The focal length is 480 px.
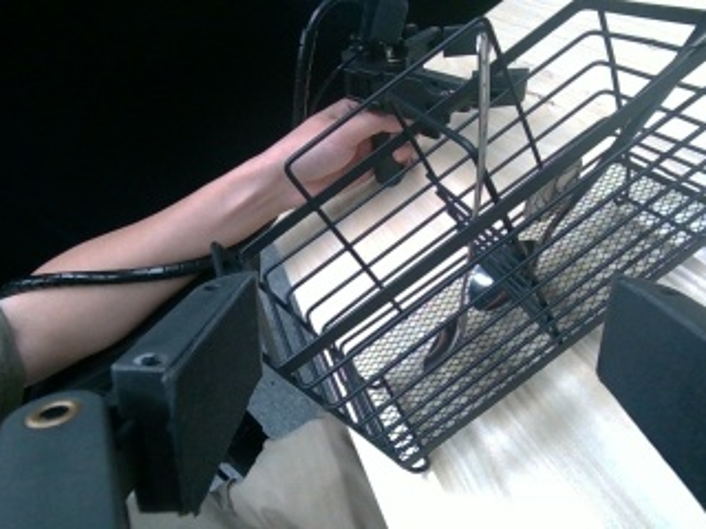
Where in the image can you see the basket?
(535, 221)

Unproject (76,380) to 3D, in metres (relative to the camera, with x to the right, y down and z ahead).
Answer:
(-0.235, 0.099, 0.421)

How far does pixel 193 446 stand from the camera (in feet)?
0.233

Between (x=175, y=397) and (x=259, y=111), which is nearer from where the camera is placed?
(x=175, y=397)

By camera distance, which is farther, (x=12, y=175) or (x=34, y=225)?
(x=34, y=225)

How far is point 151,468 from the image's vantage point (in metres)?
0.068

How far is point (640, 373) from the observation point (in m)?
0.084

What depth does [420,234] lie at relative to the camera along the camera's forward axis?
1.197 feet

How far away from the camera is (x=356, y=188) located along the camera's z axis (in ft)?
1.415

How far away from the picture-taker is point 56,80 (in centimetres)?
95.0

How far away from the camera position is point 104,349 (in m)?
0.403

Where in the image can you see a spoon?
[482, 155]

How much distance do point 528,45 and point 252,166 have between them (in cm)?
22.8

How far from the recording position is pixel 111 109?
101.4 cm

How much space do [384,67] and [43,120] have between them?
93.1 centimetres

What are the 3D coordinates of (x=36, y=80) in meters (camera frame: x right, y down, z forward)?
(-0.600, -0.350, 0.942)

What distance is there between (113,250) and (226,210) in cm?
9.1

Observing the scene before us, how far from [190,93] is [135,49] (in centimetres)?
12.8

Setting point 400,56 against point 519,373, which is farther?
point 400,56
